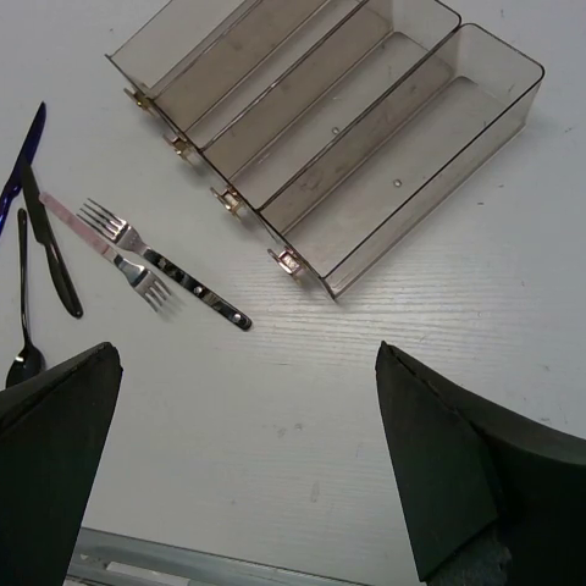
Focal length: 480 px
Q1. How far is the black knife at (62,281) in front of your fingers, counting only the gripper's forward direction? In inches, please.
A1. The axial distance from the jaws to the black knife at (62,281) is 9.3 in.

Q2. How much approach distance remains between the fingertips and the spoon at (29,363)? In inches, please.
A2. Only counting the approach direction, the spoon at (29,363) is forward of the fingertip plane by 6.4 in.

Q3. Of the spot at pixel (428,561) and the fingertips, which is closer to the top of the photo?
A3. The fingertips are closer to the top edge than the spot at pixel (428,561).

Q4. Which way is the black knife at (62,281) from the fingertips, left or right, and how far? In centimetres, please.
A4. The arm's lateral step to align the jaws with the black knife at (62,281) is 20.3 cm to the left.

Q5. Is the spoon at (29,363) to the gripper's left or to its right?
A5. Aligning the TCP with the spoon at (29,363) requires a shift to the left.

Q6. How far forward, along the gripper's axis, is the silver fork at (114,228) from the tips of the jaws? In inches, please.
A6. In the gripper's forward direction, the gap from the tips to the silver fork at (114,228) measures 11.0 in.

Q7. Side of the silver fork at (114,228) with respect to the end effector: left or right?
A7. Compared with the jaws, the silver fork at (114,228) is off to the left.

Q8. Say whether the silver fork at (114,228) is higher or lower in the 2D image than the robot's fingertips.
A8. The silver fork at (114,228) is higher in the 2D image.

